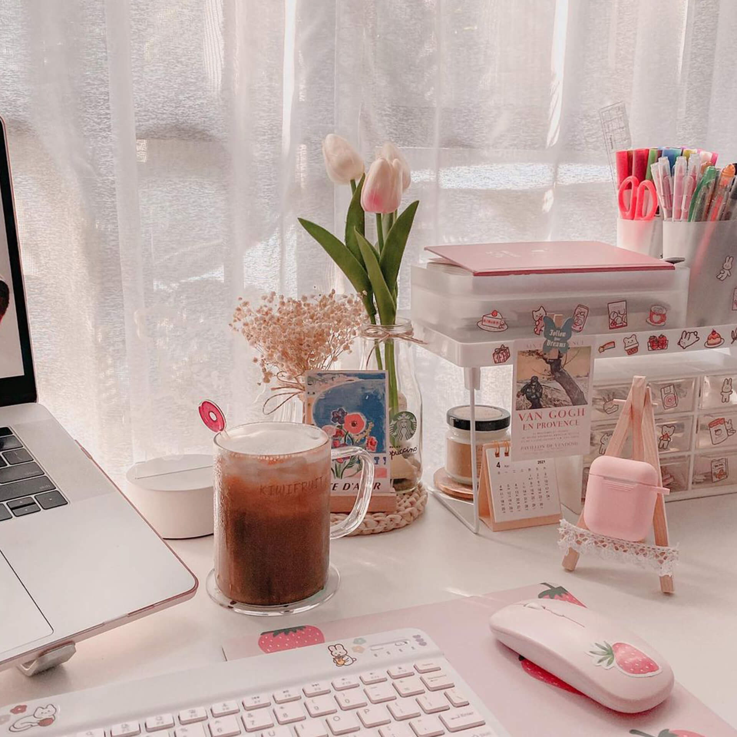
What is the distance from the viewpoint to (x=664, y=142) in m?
1.28

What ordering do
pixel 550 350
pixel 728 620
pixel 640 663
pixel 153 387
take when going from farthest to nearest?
pixel 153 387 > pixel 550 350 > pixel 728 620 > pixel 640 663

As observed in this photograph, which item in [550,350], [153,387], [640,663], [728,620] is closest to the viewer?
[640,663]

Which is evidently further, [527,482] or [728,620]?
[527,482]

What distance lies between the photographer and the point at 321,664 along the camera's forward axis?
62cm

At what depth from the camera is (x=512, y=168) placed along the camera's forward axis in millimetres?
1211

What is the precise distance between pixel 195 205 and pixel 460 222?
0.41m

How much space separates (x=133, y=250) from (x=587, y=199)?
73 centimetres

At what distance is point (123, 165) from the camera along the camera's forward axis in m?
0.99

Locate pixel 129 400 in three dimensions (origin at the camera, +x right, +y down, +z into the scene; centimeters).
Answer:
(-34, 5, 108)

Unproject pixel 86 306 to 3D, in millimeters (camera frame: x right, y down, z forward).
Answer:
(-377, -83, 1032)

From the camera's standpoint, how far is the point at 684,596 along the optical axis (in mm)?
793

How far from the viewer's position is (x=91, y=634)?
2.06 feet

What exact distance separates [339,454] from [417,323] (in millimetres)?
348

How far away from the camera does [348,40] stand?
1.06m

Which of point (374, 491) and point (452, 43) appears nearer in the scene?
point (374, 491)

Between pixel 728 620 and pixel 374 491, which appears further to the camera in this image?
pixel 374 491

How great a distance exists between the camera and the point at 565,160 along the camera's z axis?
124cm

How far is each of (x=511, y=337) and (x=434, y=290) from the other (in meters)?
0.13

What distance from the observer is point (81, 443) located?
1088 mm

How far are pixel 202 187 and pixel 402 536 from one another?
537 millimetres

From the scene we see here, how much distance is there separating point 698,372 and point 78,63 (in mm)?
892

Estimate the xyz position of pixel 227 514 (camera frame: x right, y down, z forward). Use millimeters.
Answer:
(-137, 141, 744)
